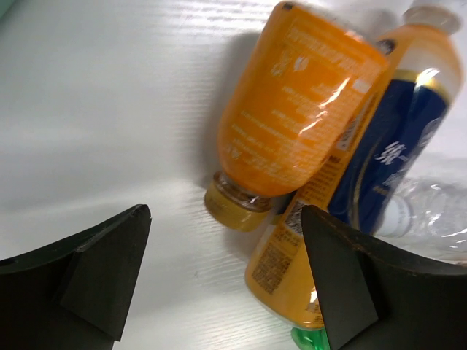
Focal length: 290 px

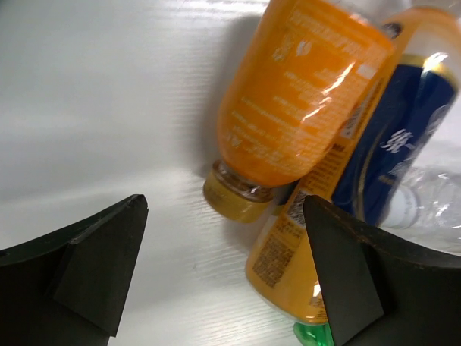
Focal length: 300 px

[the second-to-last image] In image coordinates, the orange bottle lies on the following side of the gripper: right.
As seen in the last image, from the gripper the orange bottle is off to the right.
